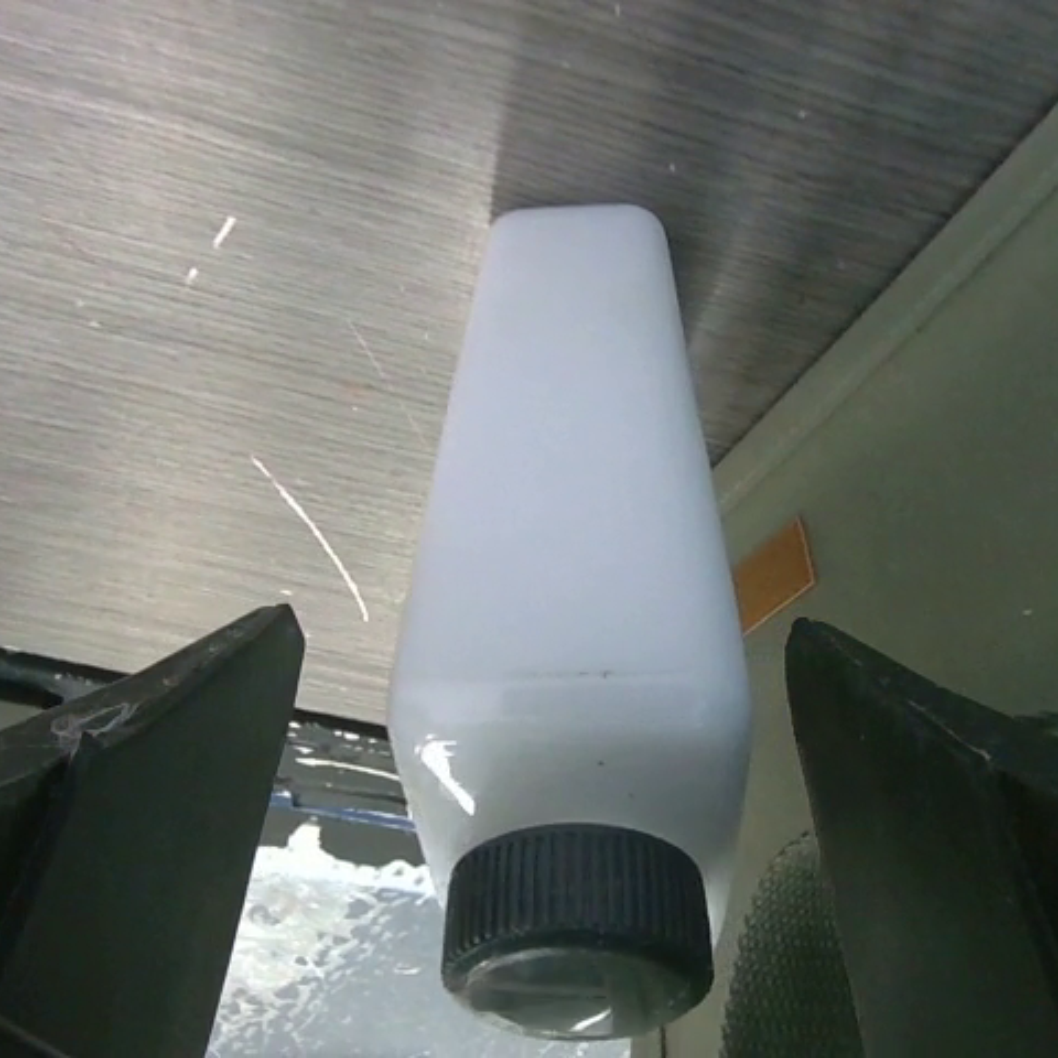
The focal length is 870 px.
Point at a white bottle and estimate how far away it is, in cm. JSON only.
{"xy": [569, 721], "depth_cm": 10.1}
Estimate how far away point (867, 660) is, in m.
0.119
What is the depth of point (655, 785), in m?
0.105
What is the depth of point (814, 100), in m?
0.203
